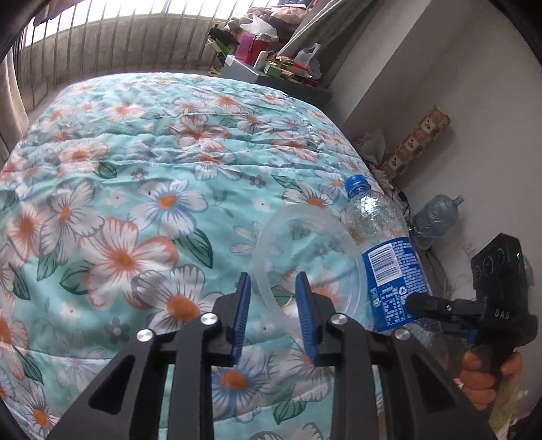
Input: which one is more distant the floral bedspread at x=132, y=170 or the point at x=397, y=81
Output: The point at x=397, y=81 sits farther back.
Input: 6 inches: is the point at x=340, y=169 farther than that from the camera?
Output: Yes.
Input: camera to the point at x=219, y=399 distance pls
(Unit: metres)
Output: 0.096 metres or so.
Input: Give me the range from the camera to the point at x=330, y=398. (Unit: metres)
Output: Roughly 0.117 metres from the viewpoint.
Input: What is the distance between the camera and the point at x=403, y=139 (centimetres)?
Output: That's 139.4 centimetres.
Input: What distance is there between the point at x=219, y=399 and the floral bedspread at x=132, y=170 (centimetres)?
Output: Looks like 20.4 centimetres.
